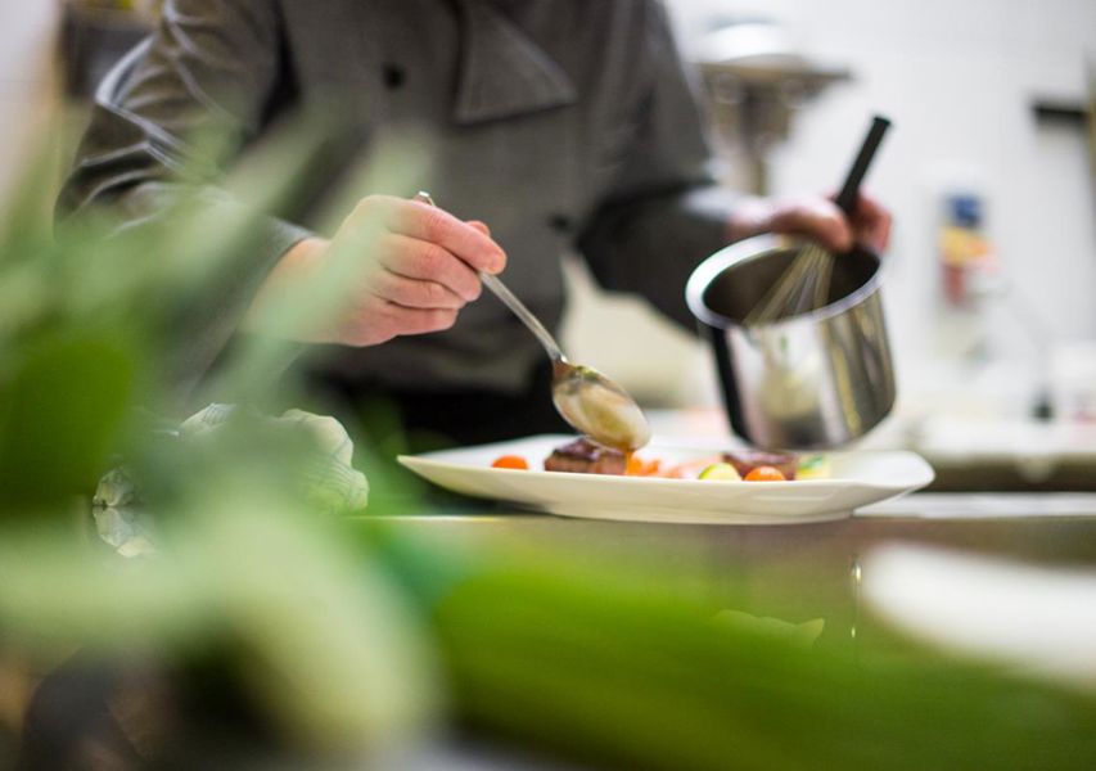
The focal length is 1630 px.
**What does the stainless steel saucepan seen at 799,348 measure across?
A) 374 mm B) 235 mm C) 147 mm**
C)

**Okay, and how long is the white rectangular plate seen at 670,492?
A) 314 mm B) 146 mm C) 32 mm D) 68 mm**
A)

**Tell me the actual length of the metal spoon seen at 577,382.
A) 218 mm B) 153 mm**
A)

